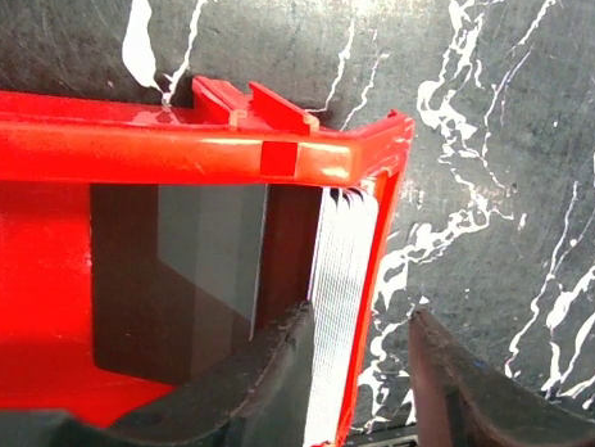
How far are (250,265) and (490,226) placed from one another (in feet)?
0.426

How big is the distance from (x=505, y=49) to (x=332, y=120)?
2.87 inches

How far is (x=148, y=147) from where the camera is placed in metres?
0.101

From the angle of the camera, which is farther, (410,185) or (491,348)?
(491,348)

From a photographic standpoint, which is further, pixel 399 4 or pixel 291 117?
pixel 399 4

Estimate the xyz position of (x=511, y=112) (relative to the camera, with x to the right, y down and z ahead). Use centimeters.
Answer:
(8.5, -4.4, 21.4)

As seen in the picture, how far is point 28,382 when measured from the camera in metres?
0.189

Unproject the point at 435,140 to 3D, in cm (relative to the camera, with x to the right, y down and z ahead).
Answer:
(5.3, -3.2, 20.8)

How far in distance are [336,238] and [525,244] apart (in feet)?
0.476

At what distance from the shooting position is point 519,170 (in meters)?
0.226

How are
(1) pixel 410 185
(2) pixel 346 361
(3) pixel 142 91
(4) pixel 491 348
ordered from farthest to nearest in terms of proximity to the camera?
(4) pixel 491 348, (1) pixel 410 185, (3) pixel 142 91, (2) pixel 346 361

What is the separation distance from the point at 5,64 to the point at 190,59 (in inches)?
1.90

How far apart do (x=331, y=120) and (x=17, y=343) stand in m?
0.125

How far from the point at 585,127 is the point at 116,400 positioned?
0.212 meters

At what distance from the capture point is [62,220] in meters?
0.174

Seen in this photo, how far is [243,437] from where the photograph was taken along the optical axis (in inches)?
2.58

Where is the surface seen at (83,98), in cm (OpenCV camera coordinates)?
(-6.0, -3.5, 16.8)

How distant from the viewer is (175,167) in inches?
4.08

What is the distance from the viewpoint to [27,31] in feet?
0.520

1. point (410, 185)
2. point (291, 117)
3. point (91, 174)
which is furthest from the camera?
point (410, 185)

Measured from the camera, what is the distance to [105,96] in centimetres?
17.0

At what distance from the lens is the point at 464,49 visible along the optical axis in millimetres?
198

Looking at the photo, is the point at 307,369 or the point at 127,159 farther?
the point at 307,369
